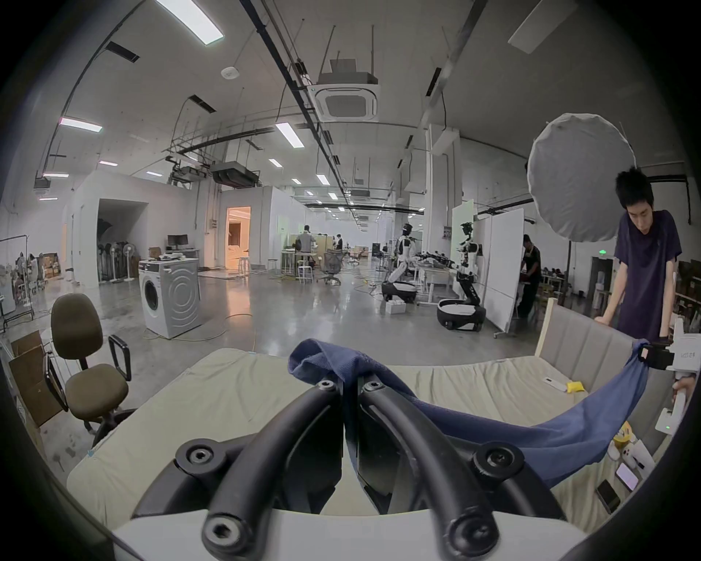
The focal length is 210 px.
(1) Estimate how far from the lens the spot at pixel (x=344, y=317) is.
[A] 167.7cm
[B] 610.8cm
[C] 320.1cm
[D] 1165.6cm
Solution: [C]
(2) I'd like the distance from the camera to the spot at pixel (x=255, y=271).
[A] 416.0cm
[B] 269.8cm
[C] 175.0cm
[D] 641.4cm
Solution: [D]
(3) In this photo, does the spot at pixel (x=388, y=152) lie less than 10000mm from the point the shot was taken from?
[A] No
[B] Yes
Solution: [B]
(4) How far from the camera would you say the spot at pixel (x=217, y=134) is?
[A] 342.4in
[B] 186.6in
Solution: [B]
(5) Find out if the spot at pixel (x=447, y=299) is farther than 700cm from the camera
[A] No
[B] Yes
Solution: [A]
